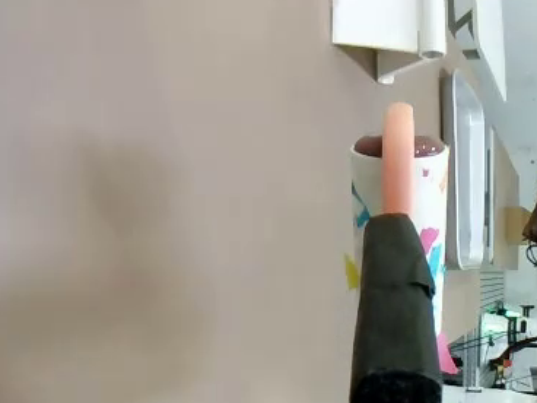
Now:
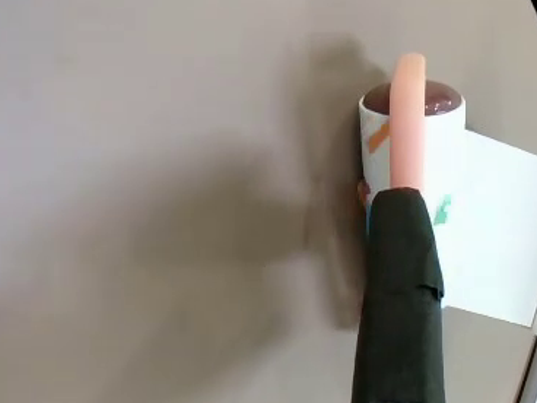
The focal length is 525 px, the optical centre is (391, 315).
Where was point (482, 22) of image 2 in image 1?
out of view
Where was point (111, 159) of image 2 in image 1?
out of view
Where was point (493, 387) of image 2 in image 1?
hidden
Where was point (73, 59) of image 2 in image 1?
out of view
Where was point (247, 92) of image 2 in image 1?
out of view
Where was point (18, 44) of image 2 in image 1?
out of view
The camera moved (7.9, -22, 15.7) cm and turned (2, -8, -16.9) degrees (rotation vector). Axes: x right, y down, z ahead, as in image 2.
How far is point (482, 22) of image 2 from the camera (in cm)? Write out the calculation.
Same point in image 1: out of view, so can't triangulate
Estimated depth ≈ 28.8 cm
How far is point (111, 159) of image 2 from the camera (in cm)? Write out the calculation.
Same point in image 1: out of view, so can't triangulate
Estimated depth ≈ 12.9 cm
